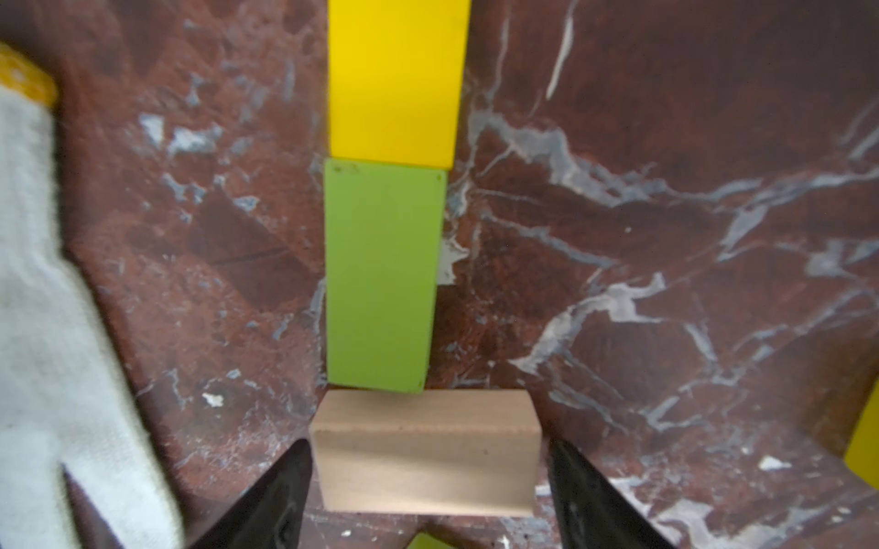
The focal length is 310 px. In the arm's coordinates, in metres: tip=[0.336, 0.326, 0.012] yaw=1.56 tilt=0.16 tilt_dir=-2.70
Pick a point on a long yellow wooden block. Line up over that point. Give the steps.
Long yellow wooden block: at (435, 452)
Where the gripper would land: (431, 451)
Error right in the picture ≈ 0.001 m
Error up in the picture ≈ 0.012 m
Picture right, in the arm's axes = (cos(yaw), sin(yaw)) = (cos(1.56), sin(1.56)) = (0.011, 1.000)
Picture up, in the arm's axes = (-sin(yaw), cos(yaw)) = (-1.000, 0.011)
Move = error right × picture right + error up × picture up = 0.001 × (0.011, 1.000) + 0.012 × (-1.000, 0.011) = (-0.012, 0.001) m
Target = tip + move = (0.336, 0.326) + (-0.012, 0.001) = (0.324, 0.327) m
Length of the move = √((-0.012)² + 0.001²) = 0.012 m
Lined up before moving (within 0.02 m)? 0.012 < 0.02, so yes
